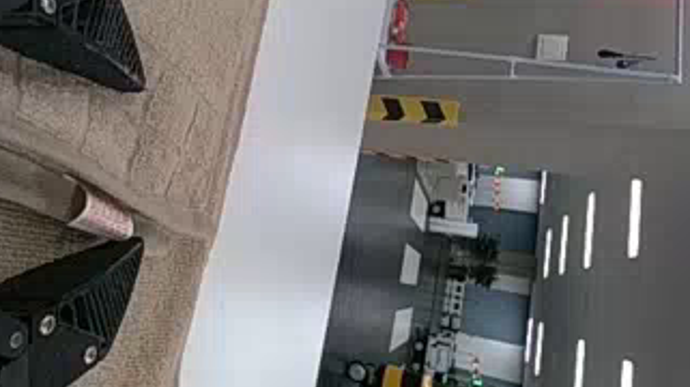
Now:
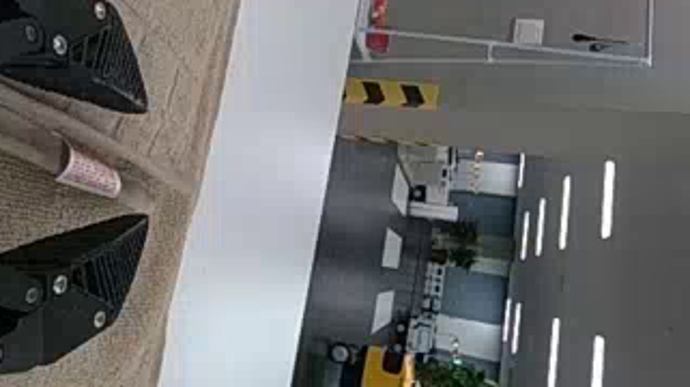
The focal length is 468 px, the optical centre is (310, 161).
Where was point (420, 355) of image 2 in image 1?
[439, 375]
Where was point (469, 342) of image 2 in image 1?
[489, 363]
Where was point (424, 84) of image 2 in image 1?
[445, 101]
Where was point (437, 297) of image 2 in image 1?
[456, 315]
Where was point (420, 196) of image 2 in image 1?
[439, 212]
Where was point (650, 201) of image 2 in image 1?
[680, 220]
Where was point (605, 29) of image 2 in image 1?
[632, 45]
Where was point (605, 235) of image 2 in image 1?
[632, 254]
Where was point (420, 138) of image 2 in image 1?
[439, 155]
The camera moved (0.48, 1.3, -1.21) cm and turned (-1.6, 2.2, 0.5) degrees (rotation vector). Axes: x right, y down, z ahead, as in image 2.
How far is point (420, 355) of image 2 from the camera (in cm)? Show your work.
Same point in image 1: (439, 375)
Lens distortion: small
Without the rotation = (439, 375) rotated by (1.6, -2.2, -0.5) degrees = (420, 356)
Shift in y = 356 - 355 = 1 px, too small to triangulate
Estimated depth ~ 885.2 cm
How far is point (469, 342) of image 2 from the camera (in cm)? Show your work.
Same point in image 1: (489, 363)
Lens distortion: small
Without the rotation = (489, 363) rotated by (1.6, -2.2, -0.5) degrees = (468, 344)
Shift in y = 344 - 342 = 2 px, too small to triangulate
Estimated depth ~ 1353.0 cm
